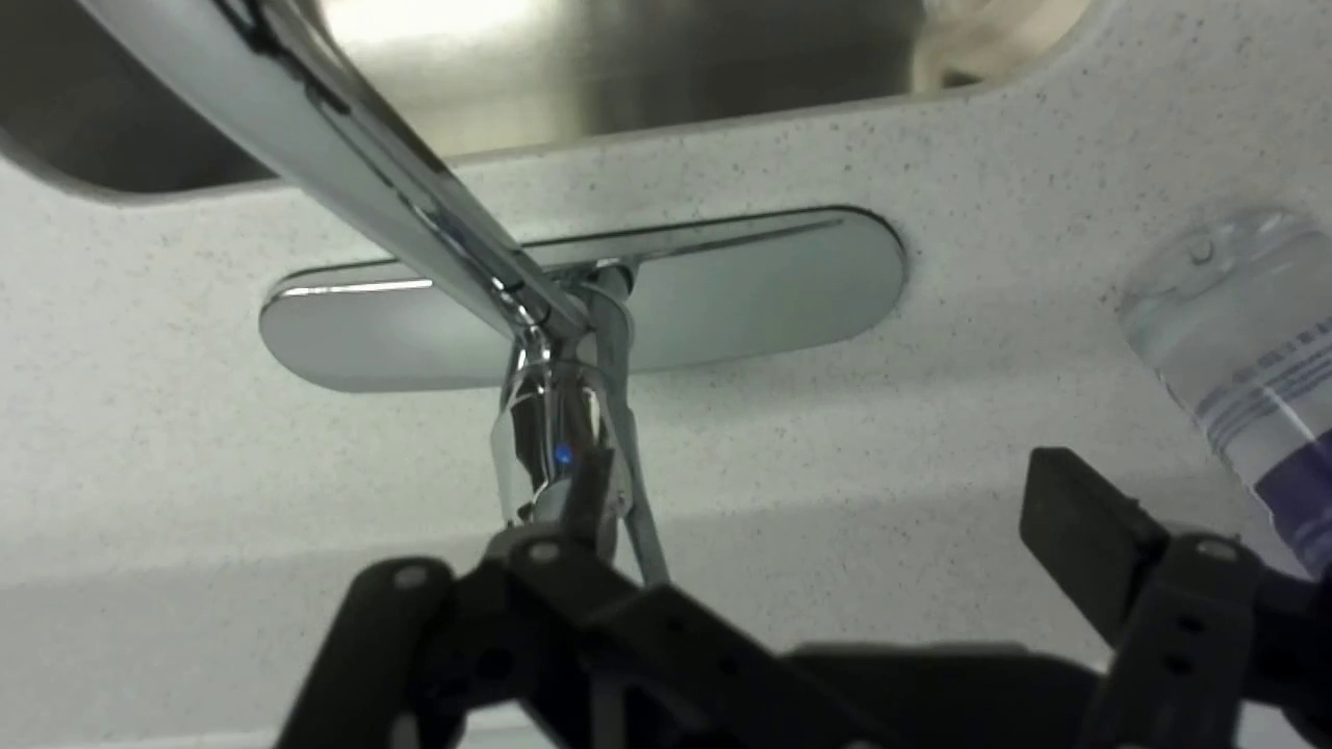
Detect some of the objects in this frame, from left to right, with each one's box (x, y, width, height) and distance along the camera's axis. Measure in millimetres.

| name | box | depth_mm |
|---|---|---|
| stainless steel sink | [0, 0, 1091, 192] | 260 |
| chrome faucet | [146, 0, 521, 583] | 233 |
| clear plastic bottle | [1120, 207, 212, 369] | 280 |

